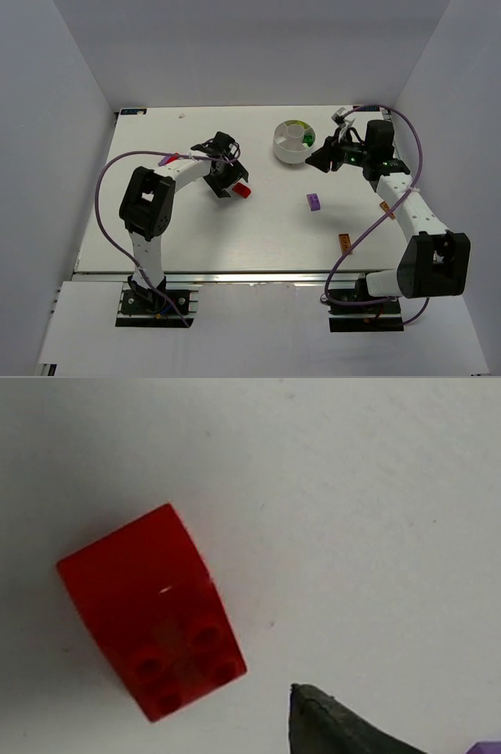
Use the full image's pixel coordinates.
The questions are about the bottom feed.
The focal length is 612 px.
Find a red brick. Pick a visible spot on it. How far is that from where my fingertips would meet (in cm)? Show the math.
Where the fingertips would meet: pixel (138, 696), depth ~ 14.9 cm
Red brick: pixel (154, 611), depth ~ 14.4 cm
Forward = object depth - fingertip depth = 14.4 - 14.9 = -0.5 cm
Right of the fingertips ~ 0.4 cm
Down from the fingertips ~ -2.1 cm
Straight-line distance = sqrt(forward**2 + right**2 + down**2) = sqrt((-0.5)**2 + 0.4**2 + (-2.1)**2) = 2.2 cm
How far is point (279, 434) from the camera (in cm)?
14.6
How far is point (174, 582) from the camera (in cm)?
14.3
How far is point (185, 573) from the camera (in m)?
0.143
